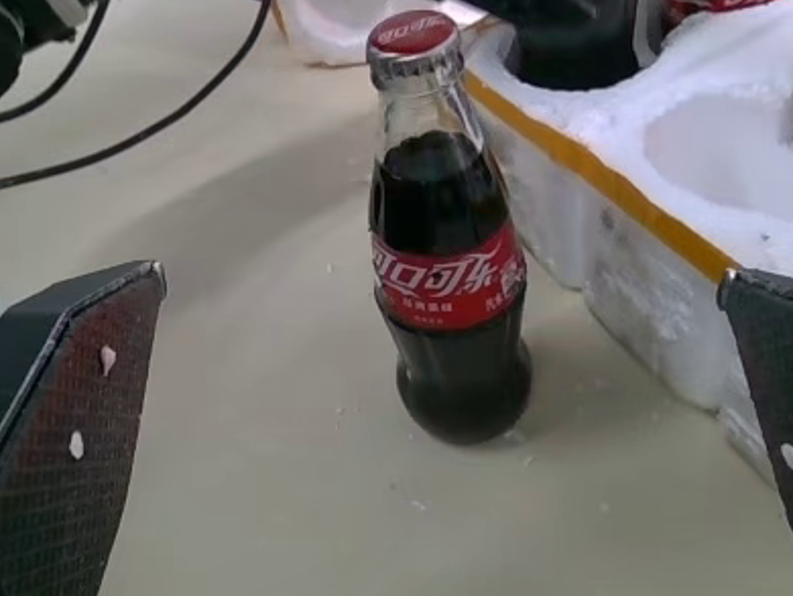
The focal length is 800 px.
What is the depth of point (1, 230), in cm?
49.1
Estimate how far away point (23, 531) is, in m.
0.063
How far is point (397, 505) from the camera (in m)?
0.315
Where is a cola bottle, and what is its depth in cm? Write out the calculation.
Position in the image: (446, 247)
Endpoints: (373, 232), (511, 223)
Apparent span = √((511 − 373)² + (232 − 223)²) = 138 px
True span ≈ 4.7 cm
Depth = focal length × true span ÷ apparent span = 800 × 4.7 ÷ 138 = 27.2 cm
